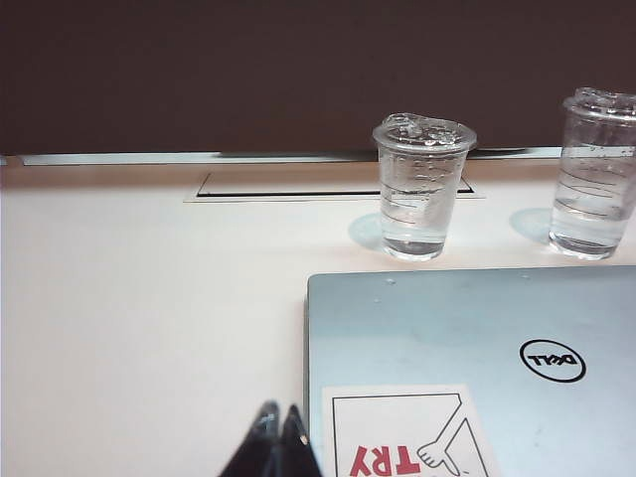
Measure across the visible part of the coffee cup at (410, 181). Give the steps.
Real span: about 14.0 cm
Edge pixels: (388, 253), (430, 118)
Span in pixels = sqrt((430 - 388)^2 + (253 - 118)^2) = 141 px
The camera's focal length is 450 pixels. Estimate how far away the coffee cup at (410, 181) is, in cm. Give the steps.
Depth = focal length * real span / span in pixels = 450 * 14.0 / 141 = 44.7 cm
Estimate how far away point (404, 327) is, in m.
0.332
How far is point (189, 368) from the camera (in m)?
0.325
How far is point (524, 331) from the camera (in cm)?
32.8
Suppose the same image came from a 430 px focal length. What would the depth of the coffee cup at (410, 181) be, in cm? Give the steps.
Depth = focal length * real span / span in pixels = 430 * 14.0 / 141 = 42.7 cm
